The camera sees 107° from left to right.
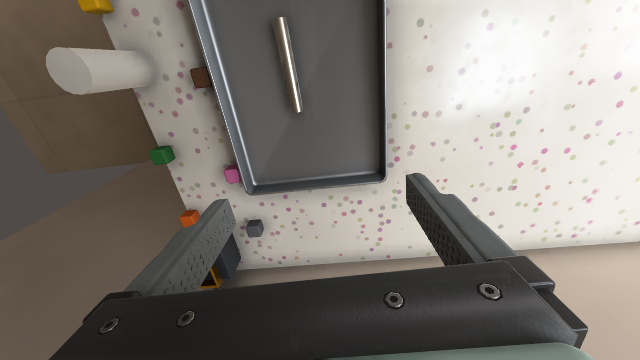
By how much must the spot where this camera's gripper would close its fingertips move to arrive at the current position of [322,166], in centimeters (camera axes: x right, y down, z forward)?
(0.6, -3.3, 19.4)

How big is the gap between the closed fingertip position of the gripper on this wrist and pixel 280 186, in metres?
0.206

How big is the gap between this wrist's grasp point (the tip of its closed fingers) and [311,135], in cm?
19.0

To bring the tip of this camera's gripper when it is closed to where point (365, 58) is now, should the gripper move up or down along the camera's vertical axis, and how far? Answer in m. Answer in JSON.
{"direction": "up", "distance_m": 0.157}

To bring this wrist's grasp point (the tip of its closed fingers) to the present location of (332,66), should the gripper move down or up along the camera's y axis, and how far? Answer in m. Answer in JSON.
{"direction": "up", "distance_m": 0.150}

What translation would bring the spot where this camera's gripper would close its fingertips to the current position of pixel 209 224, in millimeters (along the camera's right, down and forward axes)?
(-57, 11, -24)

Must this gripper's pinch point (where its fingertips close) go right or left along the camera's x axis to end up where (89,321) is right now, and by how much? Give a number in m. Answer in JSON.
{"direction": "left", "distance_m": 0.058}

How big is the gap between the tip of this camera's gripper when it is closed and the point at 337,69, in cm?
20.2

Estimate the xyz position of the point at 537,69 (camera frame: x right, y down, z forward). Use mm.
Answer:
(260, -132, 286)

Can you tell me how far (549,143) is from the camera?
325 millimetres

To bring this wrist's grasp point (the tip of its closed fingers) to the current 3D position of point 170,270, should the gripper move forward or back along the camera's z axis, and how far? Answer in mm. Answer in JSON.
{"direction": "back", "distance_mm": 55}

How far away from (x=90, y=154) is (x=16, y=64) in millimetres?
484

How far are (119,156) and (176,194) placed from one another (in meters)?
0.868

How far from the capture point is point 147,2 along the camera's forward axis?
10.59 inches

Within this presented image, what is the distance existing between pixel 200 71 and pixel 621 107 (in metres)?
0.521

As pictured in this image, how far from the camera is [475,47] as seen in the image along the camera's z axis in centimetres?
27.8

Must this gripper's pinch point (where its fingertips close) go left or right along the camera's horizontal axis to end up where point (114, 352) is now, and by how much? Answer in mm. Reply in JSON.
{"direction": "left", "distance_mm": 44}

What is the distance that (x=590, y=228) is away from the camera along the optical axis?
0.384 meters

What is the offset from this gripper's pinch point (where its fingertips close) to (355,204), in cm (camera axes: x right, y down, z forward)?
(5.8, 2.6, 22.6)

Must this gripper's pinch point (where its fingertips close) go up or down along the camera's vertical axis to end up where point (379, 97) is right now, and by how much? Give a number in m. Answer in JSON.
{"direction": "up", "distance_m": 0.116}
